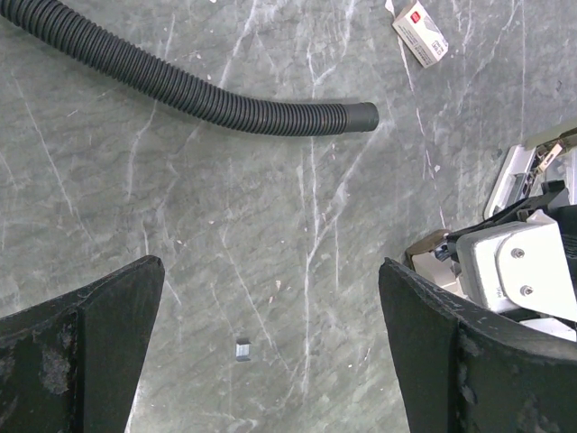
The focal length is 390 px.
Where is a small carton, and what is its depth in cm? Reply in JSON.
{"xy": [414, 26], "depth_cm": 35.4}
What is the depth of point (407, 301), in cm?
11.3
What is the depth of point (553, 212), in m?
0.259
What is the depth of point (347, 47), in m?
0.341
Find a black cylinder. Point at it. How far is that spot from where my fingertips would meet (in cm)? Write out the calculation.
Where the fingertips would meet: at (268, 264), depth ≈ 14.9 cm
Black cylinder: at (247, 115), depth ≈ 27.2 cm
Forward = object depth - fingertip depth = 27.2 - 14.9 = 12.3 cm
Right of the fingertips ≈ -2.0 cm
Down from the fingertips ≈ -9.0 cm
Total distance = √(forward² + right² + down²) = √(12.3² + (-2.0)² + (-9.0)²) = 15.4 cm
